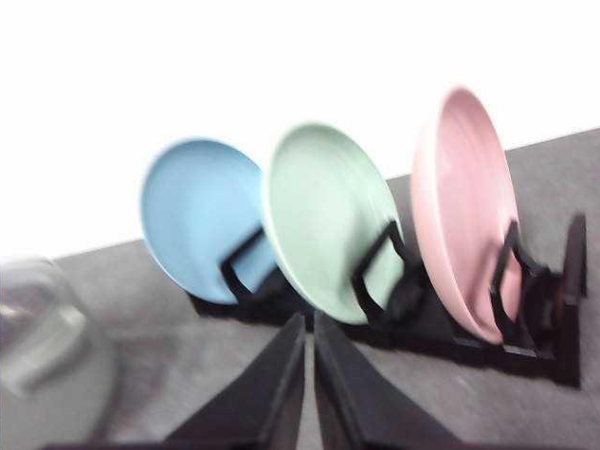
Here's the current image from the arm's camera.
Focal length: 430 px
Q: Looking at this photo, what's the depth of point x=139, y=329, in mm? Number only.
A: 480
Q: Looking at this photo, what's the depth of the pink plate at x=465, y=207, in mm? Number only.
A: 372
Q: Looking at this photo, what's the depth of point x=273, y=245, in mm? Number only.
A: 344
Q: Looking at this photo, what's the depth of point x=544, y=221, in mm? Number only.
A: 462
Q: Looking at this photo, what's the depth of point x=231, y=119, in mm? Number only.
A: 730
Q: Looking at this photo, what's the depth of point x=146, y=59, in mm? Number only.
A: 698
